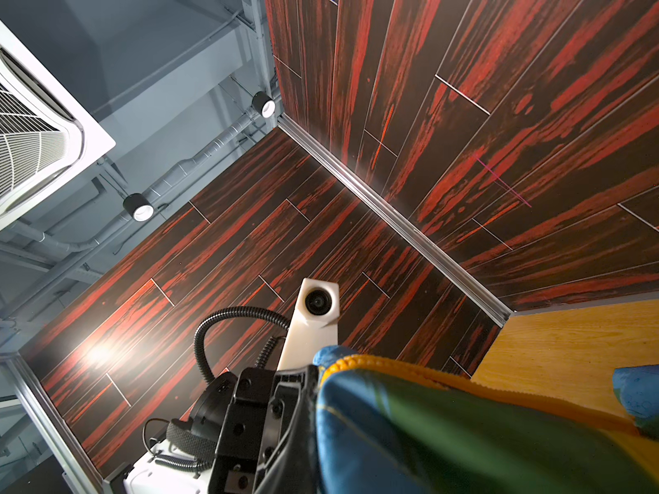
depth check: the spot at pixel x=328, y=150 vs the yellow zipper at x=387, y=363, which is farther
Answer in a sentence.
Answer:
Depth comparison of the spot at pixel x=328, y=150 and the yellow zipper at x=387, y=363: the farther is the spot at pixel x=328, y=150.
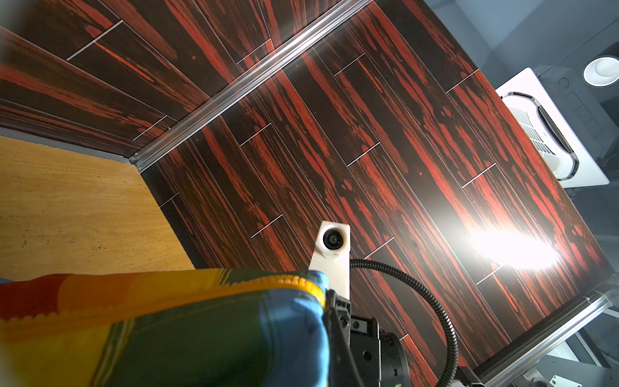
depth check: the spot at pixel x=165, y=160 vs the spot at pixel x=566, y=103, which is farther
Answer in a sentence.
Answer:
Depth comparison of the spot at pixel x=165, y=160 and the spot at pixel x=566, y=103: the farther is the spot at pixel x=566, y=103.
